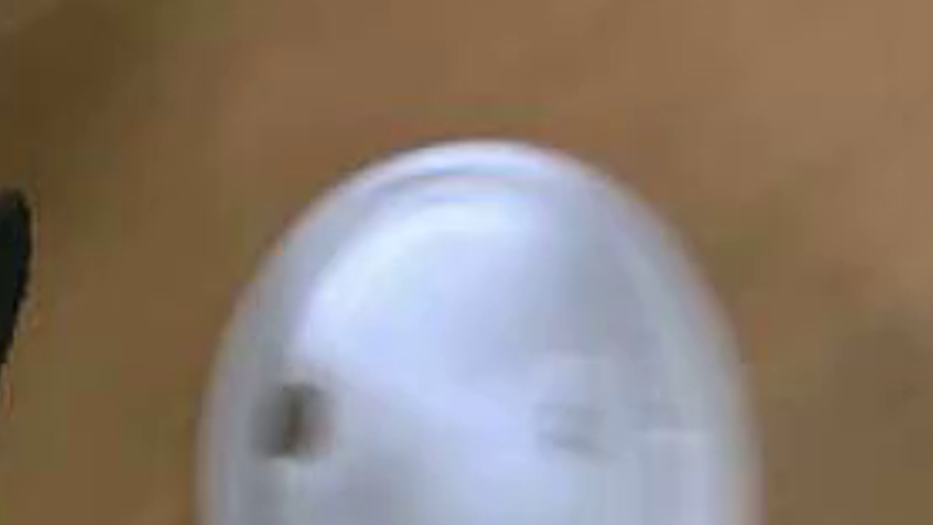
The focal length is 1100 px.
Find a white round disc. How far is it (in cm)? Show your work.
Pixel: (479, 482)
Opposite edges: (197, 486), (756, 486)
Span in pixels = 756 − 197 = 559 px
Actual span ≈ 10.4 cm
Distance from the camera = focal length × actual span / span in pixels = 1100 × 10.4 / 559 = 20.5 cm
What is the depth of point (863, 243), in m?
0.210
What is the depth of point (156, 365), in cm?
23.0
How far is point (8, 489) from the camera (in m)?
0.225
